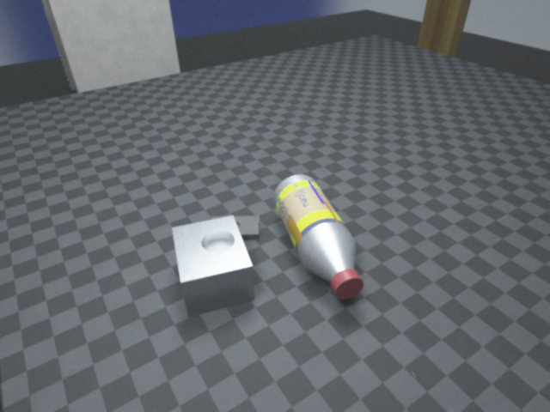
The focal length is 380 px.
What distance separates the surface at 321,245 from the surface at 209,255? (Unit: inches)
Around 4.5 inches
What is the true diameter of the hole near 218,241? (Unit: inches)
Around 1.4 inches
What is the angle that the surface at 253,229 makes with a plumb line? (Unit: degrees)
Around 88 deg
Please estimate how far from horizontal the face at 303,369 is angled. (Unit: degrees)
Around 0 deg
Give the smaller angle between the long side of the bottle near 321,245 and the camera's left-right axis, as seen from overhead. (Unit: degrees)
Around 74 deg
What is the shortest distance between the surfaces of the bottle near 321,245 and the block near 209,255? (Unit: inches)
Around 2.3 inches
